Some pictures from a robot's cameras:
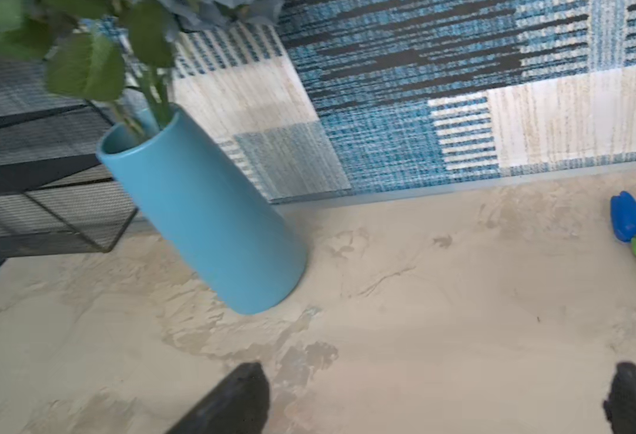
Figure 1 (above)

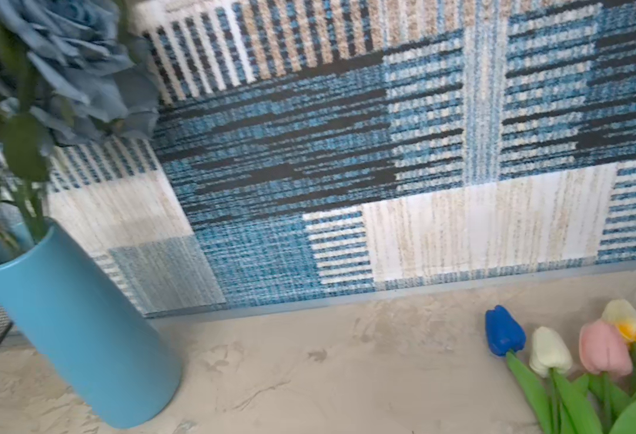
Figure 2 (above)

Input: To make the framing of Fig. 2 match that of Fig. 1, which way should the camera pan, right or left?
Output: Left.
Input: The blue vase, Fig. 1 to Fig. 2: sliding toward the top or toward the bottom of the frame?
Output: Toward the bottom.
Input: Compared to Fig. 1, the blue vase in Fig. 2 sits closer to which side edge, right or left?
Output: Left.
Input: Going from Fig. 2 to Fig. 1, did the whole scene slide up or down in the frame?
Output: Up.
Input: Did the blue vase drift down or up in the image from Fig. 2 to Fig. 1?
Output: Up.
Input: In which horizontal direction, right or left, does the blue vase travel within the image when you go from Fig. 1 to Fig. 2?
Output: Left.
